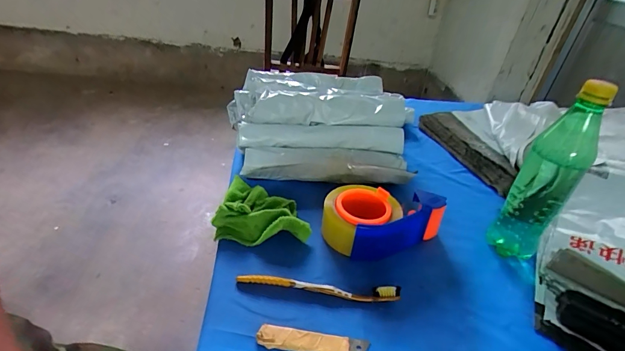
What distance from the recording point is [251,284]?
400mm

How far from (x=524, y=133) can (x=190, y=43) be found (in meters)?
2.19

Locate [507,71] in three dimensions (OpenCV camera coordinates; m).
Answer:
(0.952, -0.509, 1.710)

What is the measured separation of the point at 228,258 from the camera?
1.404 feet

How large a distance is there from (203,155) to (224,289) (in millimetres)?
1530

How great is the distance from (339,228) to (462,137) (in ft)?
1.42

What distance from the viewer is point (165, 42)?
7.631 ft

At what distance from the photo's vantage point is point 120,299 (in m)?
1.09

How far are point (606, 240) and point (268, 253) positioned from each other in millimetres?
468

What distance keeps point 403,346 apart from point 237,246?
225mm

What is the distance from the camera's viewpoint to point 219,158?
1.84 metres

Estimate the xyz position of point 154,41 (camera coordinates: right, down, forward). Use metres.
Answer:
(-1.040, -0.886, 2.309)

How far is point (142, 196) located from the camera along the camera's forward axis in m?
1.50

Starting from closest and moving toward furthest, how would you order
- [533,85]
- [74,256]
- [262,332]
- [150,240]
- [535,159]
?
[262,332], [535,159], [74,256], [150,240], [533,85]

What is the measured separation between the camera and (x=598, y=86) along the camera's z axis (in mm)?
361

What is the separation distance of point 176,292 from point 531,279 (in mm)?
1017

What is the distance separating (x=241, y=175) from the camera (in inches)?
21.72

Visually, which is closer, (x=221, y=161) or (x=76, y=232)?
(x=76, y=232)

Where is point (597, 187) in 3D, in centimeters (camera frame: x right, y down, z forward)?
(47.4, 2.0, 58.5)

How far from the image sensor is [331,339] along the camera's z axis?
1.165ft

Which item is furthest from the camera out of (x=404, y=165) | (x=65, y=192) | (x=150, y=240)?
(x=65, y=192)

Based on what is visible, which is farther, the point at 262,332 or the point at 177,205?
the point at 177,205

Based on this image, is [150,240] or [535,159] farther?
[150,240]
